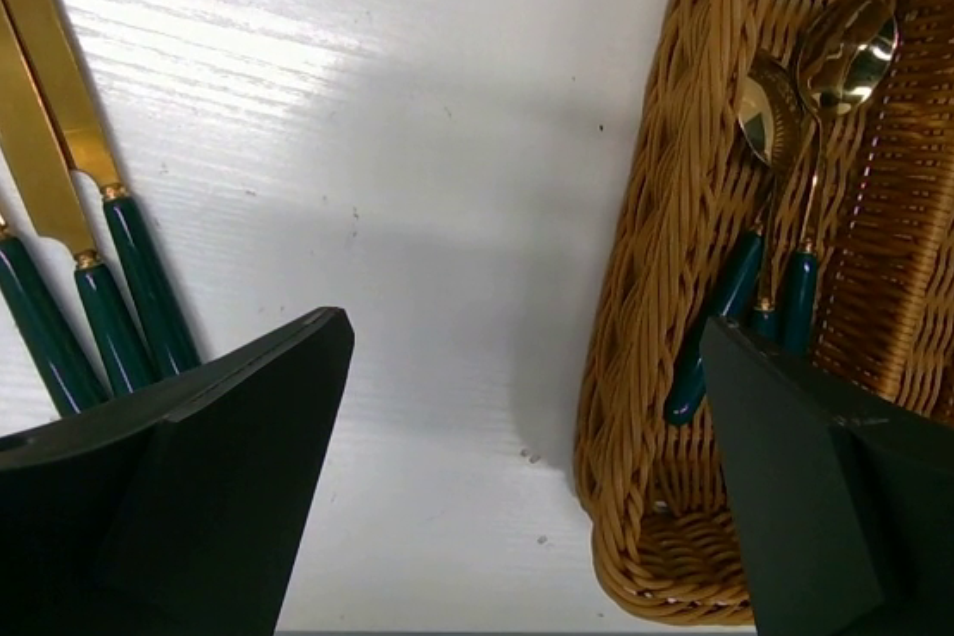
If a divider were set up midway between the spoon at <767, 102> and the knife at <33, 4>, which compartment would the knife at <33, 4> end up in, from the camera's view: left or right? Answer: Left.
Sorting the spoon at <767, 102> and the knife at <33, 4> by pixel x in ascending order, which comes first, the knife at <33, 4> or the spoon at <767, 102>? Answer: The knife.
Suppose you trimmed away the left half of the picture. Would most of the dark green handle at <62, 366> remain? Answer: No.
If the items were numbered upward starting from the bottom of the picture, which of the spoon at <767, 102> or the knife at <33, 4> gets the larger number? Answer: The knife.
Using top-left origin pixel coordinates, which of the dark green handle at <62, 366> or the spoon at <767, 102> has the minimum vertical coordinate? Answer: The spoon.
